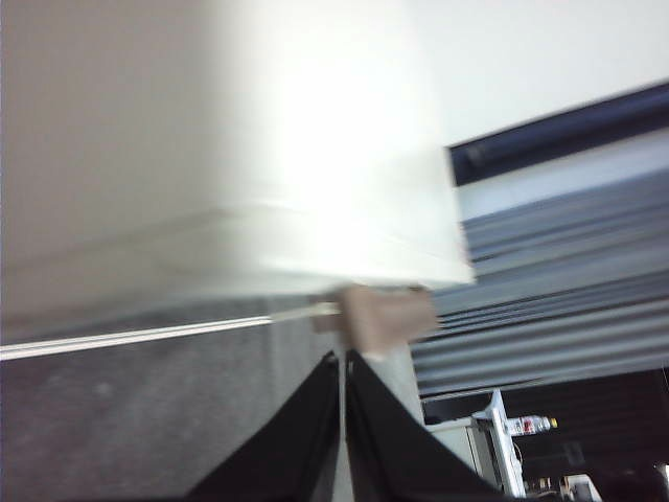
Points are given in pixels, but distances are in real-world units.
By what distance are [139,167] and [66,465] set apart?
221mm

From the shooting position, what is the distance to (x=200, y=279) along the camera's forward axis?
0.348 feet

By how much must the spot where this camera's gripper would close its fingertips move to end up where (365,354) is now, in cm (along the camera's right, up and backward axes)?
(0.7, -0.5, -3.5)

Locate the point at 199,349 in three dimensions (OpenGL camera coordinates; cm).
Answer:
(-11.2, -7.7, -37.3)

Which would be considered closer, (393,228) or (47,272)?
(47,272)

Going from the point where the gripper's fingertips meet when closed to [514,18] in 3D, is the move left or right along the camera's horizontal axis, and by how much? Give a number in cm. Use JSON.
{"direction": "right", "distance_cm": 32.4}

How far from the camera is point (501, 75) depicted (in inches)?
44.77

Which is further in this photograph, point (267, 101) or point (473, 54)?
point (473, 54)

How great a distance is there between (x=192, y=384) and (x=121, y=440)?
7.4cm

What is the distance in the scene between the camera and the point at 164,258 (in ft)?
0.349

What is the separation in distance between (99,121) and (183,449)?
28.5 cm

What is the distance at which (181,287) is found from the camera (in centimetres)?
10.7

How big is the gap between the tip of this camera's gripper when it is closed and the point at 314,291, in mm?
28

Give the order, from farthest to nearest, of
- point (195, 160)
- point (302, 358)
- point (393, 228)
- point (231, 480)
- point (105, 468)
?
point (302, 358) > point (105, 468) > point (393, 228) > point (195, 160) > point (231, 480)

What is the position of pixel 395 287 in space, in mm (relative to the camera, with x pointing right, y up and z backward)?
(22, -15, -200)

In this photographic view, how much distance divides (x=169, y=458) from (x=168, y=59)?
289 mm

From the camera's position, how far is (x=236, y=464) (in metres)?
0.074

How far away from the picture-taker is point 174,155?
107 millimetres

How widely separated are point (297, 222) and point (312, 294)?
3.3 cm

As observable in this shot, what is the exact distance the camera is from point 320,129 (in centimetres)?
14.4

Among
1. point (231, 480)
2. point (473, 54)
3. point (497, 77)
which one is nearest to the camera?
point (231, 480)

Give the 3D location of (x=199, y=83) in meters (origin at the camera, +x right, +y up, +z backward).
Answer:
(-0.032, 0.038, -0.108)

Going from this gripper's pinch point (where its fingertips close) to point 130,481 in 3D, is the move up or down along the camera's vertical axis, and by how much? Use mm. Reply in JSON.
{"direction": "down", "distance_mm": 109}

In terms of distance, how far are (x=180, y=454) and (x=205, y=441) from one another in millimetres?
28

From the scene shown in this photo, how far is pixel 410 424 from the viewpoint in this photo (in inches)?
3.32

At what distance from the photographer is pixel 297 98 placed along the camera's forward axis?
0.440 feet

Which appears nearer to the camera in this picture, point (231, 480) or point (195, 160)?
point (231, 480)
